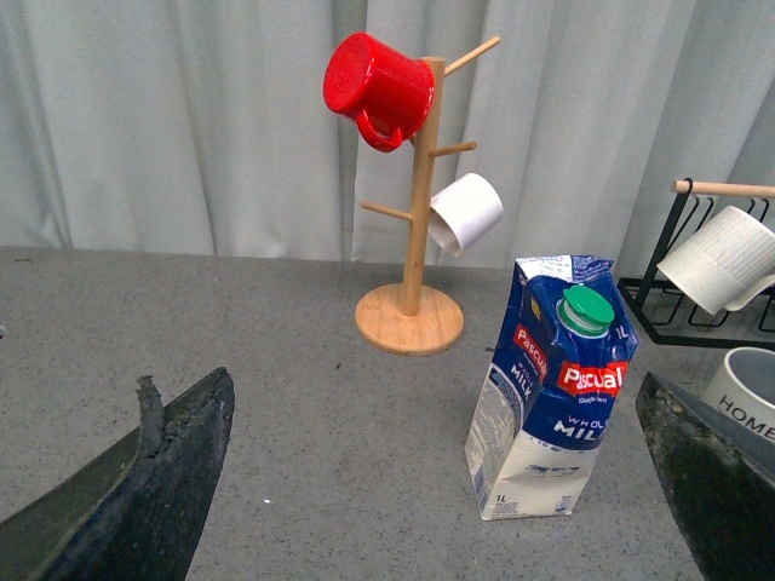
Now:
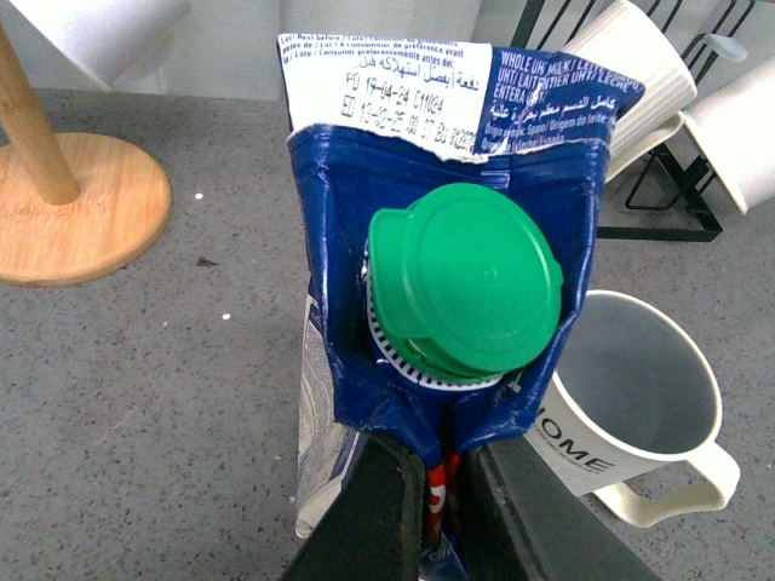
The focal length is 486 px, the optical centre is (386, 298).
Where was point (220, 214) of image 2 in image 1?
[490, 326]
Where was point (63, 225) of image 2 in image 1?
[416, 326]
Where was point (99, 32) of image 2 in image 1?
[472, 232]
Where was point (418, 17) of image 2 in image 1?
[595, 220]
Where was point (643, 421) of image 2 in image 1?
out of view
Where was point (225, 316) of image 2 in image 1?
hidden
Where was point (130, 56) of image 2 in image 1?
[475, 242]
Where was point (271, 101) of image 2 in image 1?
[501, 268]
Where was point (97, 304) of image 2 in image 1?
[439, 365]
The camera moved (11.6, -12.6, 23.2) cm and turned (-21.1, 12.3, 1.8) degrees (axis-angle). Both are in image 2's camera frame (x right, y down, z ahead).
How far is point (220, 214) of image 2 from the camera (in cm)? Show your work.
Same point in image 1: (490, 326)
Lens distortion: small
Without the rotation = (490, 326) rotated by (21.1, -12.3, -1.8) degrees = (383, 141)
Shift in x = 383 − 220 = 163 px
Pixels from centre = 383 − 386 = -3 px
Depth = (focal length × move right − pixels from centre × move ahead) ÷ shift = (486 × 11.6 − (-3) × 23.2) ÷ 163 = (5637.6 − (-69.6)) ÷ 163 = 5707.2 ÷ 163 = 35.0 cm
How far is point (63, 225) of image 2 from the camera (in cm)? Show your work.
Same point in image 1: (416, 326)
Lens distortion: small
Without the rotation = (416, 326) rotated by (21.1, -12.3, -1.8) degrees = (307, 141)
Shift in x = 307 − 63 = 244 px
Pixels from centre = 307 − 386 = -79 px
Depth = (focal length × move right − pixels from centre × move ahead) ÷ shift = (486 × 11.6 − (-79) × 23.2) ÷ 244 = (5637.6 − (-1832.8)) ÷ 244 = 7470.4 ÷ 244 = 30.6 cm
